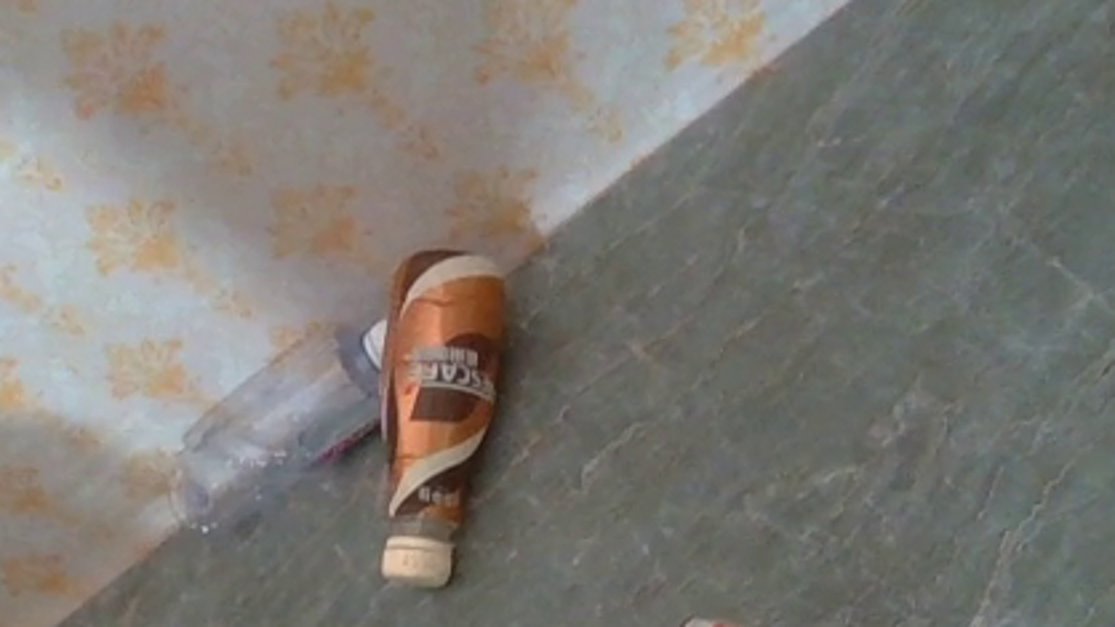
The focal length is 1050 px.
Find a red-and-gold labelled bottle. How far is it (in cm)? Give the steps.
Pixel: (452, 294)
Endpoints: (417, 585), (455, 251)
Size in the image = sqrt((455 - 417)^2 + (585 - 251)^2) = 336 px
Physical size ≈ 16.5 cm
Distance = focal length * physical size / size in the image = 1050 * 16.5 / 336 = 51.6 cm
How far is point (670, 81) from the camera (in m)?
0.516
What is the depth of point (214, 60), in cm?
47.7
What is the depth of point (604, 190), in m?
0.556
